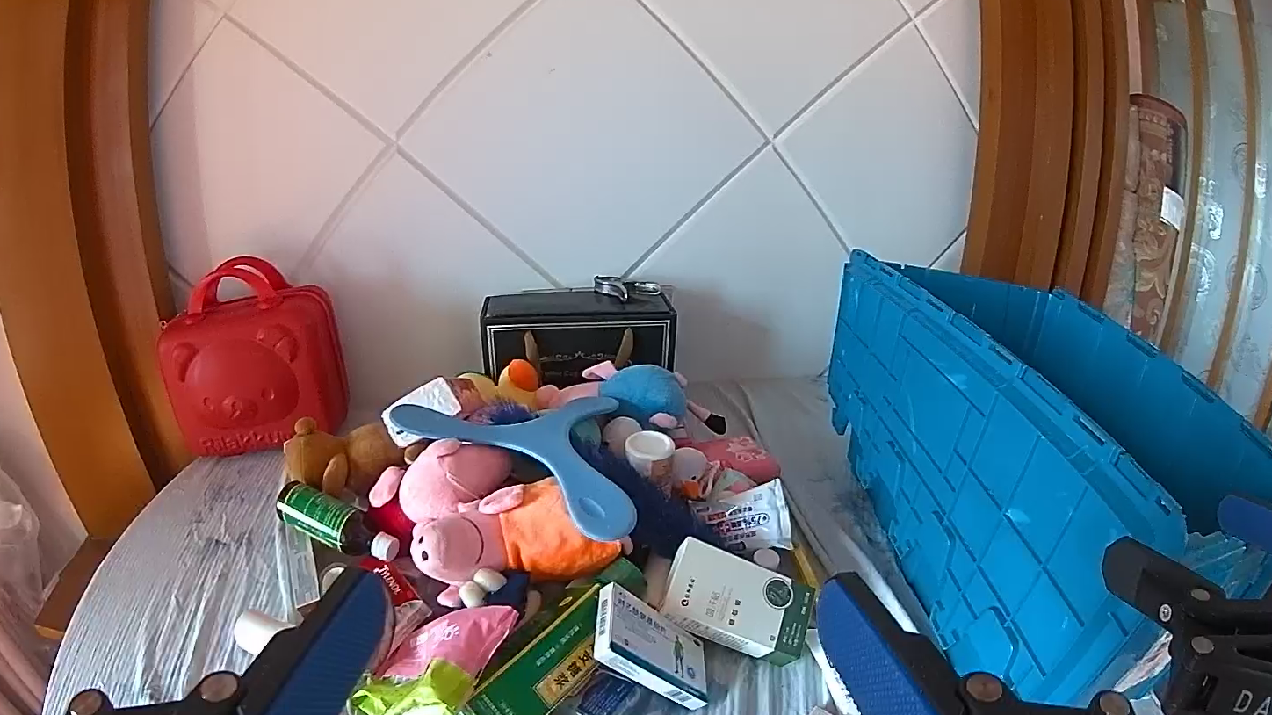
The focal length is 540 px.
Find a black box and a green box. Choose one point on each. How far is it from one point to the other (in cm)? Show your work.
Black box: pixel (576, 327), depth ≈ 72.8 cm
Green box: pixel (542, 663), depth ≈ 37.6 cm
Difference in the image plane ≈ 30.9 cm
Depth difference = 72.8 - 37.6 = 35.2 cm
Distance = √(difference in the image plane² + depth difference²) = √(30.9² + 35.2²) = 46.8 cm
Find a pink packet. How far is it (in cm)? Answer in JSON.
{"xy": [464, 639], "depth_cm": 35.1}
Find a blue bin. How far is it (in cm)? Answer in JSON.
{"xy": [1020, 433], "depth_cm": 29.6}
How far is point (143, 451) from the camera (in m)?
0.711
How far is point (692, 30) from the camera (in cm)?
65.2
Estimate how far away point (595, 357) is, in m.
0.750
